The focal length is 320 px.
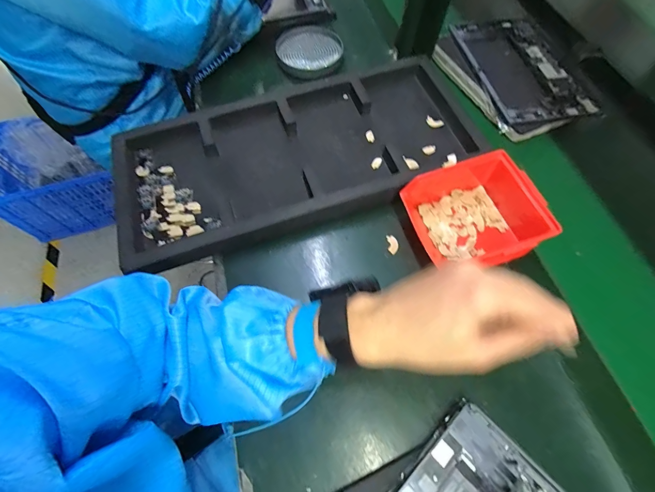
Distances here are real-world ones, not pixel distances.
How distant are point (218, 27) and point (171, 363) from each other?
0.495 m

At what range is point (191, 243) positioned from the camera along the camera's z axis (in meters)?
0.378

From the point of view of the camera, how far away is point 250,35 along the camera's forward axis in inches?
21.86

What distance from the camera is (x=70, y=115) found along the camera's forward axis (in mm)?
625

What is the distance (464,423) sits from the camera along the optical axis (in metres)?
0.310

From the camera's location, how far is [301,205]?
400 millimetres

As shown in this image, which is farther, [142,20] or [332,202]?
[142,20]

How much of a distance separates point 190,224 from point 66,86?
411 mm

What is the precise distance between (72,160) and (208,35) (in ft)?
3.367

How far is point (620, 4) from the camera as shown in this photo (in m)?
1.143

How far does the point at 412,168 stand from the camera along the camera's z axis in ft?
1.392

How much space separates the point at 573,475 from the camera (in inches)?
12.27

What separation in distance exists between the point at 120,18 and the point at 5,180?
41.11 inches

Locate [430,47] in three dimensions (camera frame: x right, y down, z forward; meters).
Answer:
(0.159, -0.306, 0.501)

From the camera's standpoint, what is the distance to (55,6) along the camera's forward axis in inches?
18.58

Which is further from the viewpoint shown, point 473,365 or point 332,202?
point 332,202

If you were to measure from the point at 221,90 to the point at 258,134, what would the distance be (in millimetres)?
168

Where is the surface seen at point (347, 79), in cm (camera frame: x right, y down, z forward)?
(3.1, -25.6, 49.8)

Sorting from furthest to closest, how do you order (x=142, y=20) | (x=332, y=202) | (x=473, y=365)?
(x=142, y=20) → (x=332, y=202) → (x=473, y=365)

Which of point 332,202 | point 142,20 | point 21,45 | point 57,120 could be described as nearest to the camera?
point 332,202

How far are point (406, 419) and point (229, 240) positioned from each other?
0.273m

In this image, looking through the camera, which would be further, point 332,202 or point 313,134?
point 313,134

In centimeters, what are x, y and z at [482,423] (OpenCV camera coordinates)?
(14.8, 16.9, 30.9)
